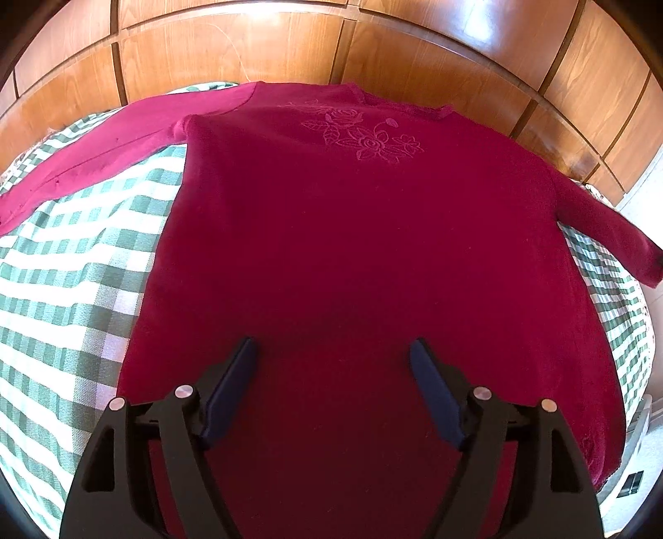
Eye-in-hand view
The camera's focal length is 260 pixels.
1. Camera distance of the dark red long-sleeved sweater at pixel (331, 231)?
approx. 5.8 in
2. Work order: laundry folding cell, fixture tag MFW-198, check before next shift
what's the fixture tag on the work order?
The fixture tag is MFW-198.
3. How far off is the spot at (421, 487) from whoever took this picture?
approx. 3.4 in
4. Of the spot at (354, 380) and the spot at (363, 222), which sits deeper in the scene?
the spot at (363, 222)
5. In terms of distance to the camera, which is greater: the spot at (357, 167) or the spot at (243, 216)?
the spot at (357, 167)
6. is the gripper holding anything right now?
No, its jaws look open and empty
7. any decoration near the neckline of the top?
Yes, there's a floral design with roses and leaves just below the neckline.
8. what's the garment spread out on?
A green and white checked cloth
